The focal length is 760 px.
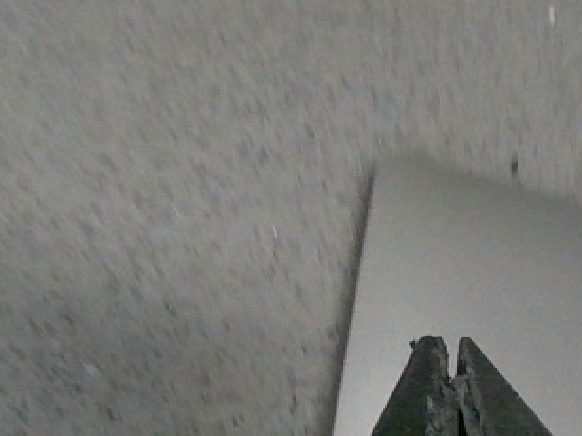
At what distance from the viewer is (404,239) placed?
28.7cm

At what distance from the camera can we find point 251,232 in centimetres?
28.4

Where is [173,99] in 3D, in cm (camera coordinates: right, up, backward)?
(-4.5, 4.6, -30.3)

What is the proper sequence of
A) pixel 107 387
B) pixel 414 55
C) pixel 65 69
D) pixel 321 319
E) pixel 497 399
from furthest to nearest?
1. pixel 414 55
2. pixel 65 69
3. pixel 321 319
4. pixel 107 387
5. pixel 497 399

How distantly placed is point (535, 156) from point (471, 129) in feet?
0.10

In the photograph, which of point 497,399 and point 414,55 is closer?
point 497,399

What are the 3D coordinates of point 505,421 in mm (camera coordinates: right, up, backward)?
(23, -22, -79)

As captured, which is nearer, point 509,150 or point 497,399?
point 497,399

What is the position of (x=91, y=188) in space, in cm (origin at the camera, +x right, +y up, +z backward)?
(-7.1, 1.0, -28.1)

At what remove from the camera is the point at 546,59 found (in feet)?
1.14

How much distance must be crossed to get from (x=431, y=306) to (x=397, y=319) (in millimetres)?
15

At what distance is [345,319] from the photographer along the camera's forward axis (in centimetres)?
27.6

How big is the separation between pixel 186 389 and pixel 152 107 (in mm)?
111

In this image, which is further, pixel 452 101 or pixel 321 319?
pixel 452 101

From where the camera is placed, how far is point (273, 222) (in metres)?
0.29

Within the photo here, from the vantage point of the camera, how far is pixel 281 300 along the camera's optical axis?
0.901 ft

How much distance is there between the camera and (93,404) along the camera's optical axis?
0.818 feet

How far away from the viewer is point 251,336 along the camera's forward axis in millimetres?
267

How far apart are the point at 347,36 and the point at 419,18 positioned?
0.125 feet

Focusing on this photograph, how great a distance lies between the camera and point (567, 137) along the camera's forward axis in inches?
12.97

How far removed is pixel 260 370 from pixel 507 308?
97mm

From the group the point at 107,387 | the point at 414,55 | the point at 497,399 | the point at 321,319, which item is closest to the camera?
the point at 497,399

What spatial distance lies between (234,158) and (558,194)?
0.14 meters
